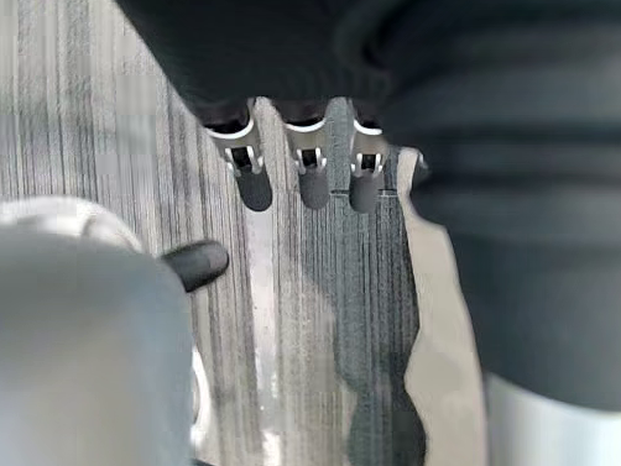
* **depth to point (25,343):** 142 millimeters.
* **depth diff point (84,381) - point (437,146):** 87 millimeters.
* **the striped floor at (327,324) vs point (280,67) depth delta:** 514 millimeters.
* **point (372,371) depth:** 597 millimeters.
* **distance from camera to point (183,226):** 555 millimeters.
* **distance between point (25,343) and the striped floor at (327,324):** 482 millimeters.
* **point (434,94) range from camera:** 60 millimeters.
* **Euclidean distance point (434,94) to point (280,67):** 36 millimeters.
